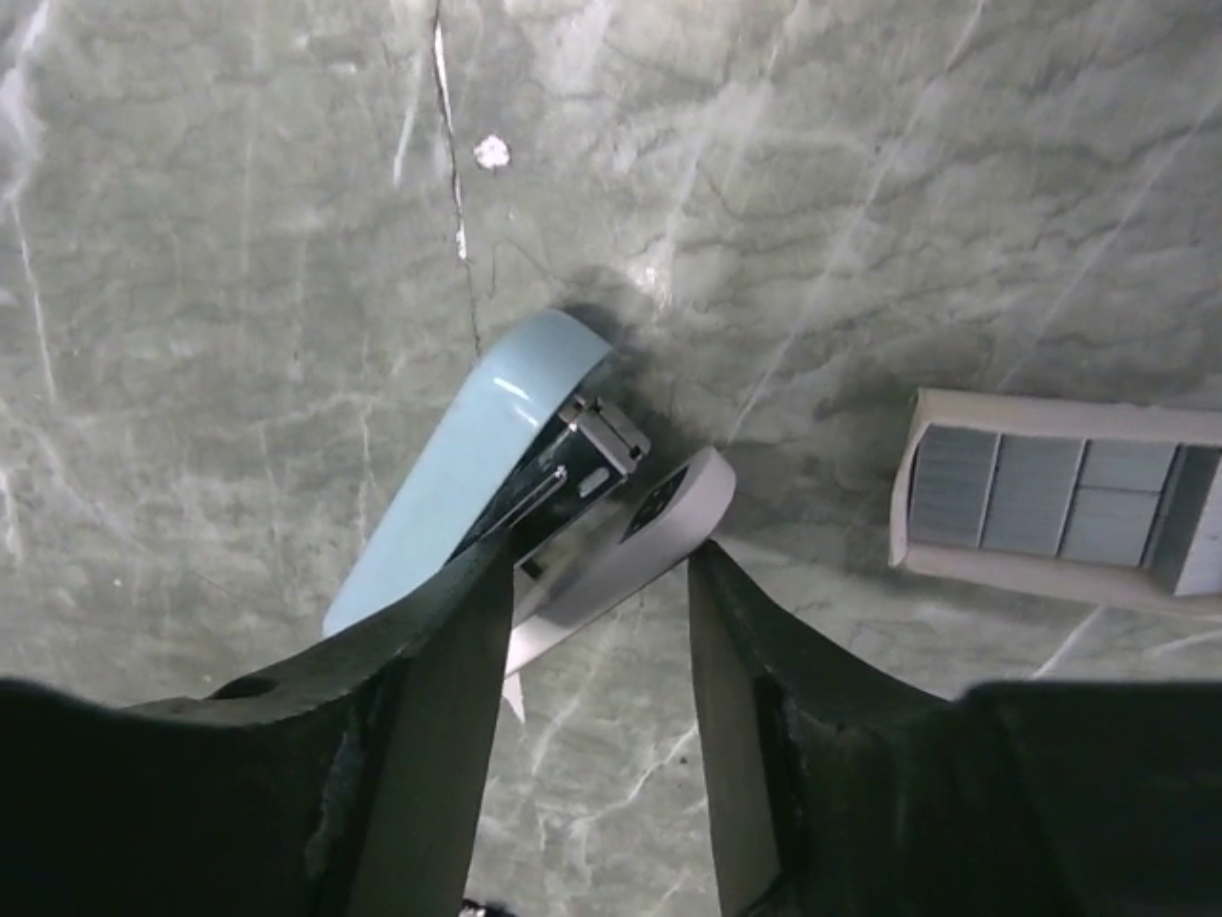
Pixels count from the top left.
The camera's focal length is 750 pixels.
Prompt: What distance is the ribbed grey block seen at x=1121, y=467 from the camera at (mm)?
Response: 121 millimetres or so.

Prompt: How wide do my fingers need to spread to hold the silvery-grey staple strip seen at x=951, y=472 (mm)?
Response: I'd put it at 12 millimetres.

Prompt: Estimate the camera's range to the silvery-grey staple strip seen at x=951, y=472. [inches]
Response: It's 5.1 inches away.

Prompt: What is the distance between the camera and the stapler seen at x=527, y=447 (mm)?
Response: It's 133 millimetres away.

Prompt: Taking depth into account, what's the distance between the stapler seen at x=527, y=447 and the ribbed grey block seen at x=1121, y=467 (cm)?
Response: roughly 9.9 centimetres

